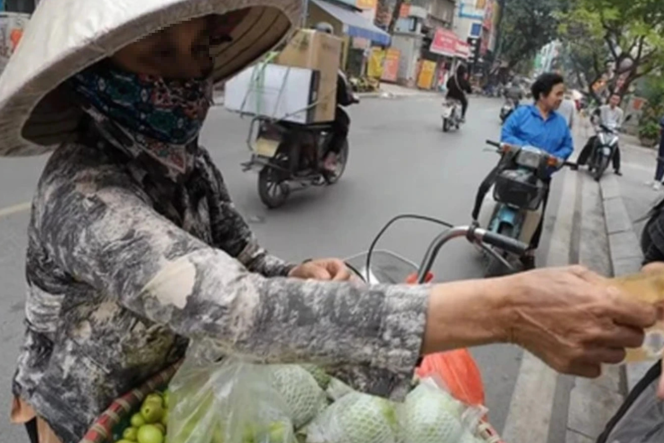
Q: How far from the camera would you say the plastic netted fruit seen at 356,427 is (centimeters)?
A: 89.4 cm
